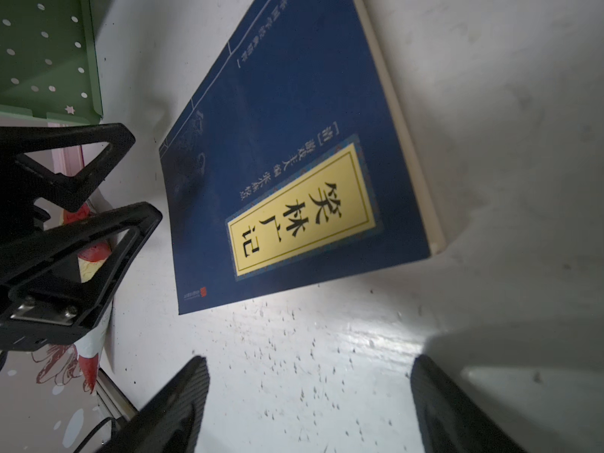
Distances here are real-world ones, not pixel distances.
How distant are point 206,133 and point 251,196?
0.188ft

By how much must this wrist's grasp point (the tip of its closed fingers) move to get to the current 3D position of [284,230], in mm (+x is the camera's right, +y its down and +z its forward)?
(-12, -48, 25)

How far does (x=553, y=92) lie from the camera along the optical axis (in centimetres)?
6.6

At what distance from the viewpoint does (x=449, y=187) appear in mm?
84

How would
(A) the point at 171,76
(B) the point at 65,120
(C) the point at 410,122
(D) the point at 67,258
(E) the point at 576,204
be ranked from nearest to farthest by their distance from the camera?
(E) the point at 576,204
(C) the point at 410,122
(D) the point at 67,258
(A) the point at 171,76
(B) the point at 65,120

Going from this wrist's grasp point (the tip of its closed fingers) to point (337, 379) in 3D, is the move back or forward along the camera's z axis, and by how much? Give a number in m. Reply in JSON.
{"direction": "forward", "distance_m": 0.031}

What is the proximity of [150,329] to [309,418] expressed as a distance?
24.3 centimetres

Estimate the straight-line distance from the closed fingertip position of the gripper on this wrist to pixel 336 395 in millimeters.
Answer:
46

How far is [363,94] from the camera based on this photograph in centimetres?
8.8

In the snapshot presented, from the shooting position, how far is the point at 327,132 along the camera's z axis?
0.328ft

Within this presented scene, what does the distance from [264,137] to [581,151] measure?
11.2 centimetres

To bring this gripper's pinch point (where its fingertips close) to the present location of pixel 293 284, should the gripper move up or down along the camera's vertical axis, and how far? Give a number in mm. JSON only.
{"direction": "up", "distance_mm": 25}

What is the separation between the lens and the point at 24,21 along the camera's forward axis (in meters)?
0.30

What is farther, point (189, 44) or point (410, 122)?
point (189, 44)

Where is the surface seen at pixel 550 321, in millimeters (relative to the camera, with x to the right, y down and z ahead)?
(72, 26, 71)

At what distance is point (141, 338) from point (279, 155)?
328 mm

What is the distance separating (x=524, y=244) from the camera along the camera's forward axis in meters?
0.07

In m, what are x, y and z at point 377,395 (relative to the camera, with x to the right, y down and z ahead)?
(0.033, 0.070, 0.112)

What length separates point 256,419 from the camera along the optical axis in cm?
17.8

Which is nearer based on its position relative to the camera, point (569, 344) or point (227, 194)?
point (569, 344)

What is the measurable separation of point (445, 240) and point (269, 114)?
9.2 cm

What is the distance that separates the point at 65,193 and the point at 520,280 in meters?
0.27

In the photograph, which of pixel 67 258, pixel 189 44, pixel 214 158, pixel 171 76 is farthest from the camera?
pixel 171 76

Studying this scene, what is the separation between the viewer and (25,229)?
17.0 centimetres

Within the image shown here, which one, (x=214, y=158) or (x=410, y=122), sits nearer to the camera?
(x=410, y=122)

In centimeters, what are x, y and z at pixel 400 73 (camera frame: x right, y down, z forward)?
(3.6, -5.2, 9.1)

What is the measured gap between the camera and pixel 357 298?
11.4cm
